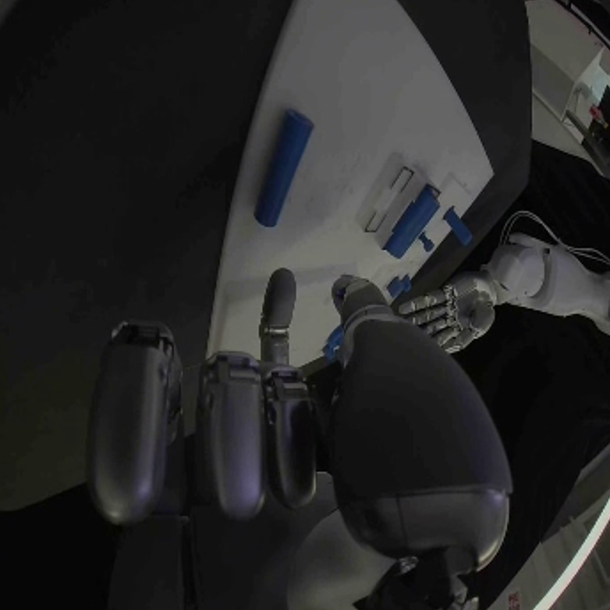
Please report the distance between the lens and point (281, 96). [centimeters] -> 9.3 centimeters
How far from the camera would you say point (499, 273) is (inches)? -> 14.2 inches
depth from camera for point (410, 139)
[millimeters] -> 153 millimeters
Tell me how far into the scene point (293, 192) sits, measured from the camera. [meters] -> 0.138 meters
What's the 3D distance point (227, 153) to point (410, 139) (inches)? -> 5.1 inches
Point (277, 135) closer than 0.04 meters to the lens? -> no
